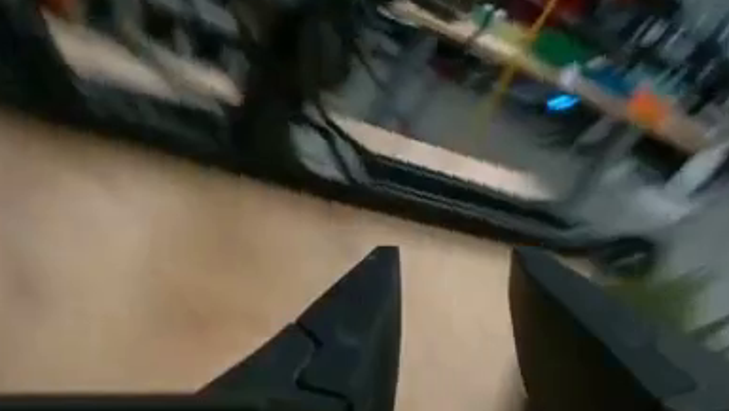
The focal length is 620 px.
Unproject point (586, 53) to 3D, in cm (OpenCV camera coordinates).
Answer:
(90.6, -61.9, 242.1)

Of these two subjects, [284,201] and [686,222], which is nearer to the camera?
[284,201]

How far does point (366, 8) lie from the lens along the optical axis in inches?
16.92

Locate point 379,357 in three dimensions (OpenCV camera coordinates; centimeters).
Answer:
(0.2, 1.9, 7.9)

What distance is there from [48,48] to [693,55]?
14.885 feet

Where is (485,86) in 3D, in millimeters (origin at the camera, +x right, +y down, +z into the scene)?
(861, -847, 4258)

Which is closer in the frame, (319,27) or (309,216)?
(319,27)

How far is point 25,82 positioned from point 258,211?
164 mm

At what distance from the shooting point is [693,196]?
3.973m

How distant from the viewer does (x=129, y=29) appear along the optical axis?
1.883 m

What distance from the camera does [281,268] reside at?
38.3cm

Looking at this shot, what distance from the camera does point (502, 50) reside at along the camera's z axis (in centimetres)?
225.9

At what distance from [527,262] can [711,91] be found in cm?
467.1

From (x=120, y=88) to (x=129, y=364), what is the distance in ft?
0.783

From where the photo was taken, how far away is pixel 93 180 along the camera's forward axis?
37.6cm

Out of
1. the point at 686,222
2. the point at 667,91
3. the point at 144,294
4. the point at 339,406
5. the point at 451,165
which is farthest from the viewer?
the point at 686,222

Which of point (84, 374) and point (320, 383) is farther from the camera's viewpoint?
point (84, 374)

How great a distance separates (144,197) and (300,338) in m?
0.336

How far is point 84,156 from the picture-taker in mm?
392

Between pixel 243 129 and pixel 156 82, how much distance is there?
11.2 centimetres

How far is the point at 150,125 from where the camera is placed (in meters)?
0.418

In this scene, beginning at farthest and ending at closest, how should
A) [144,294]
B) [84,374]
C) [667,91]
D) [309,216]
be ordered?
[667,91] > [309,216] > [144,294] > [84,374]

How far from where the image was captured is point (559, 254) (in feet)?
1.901
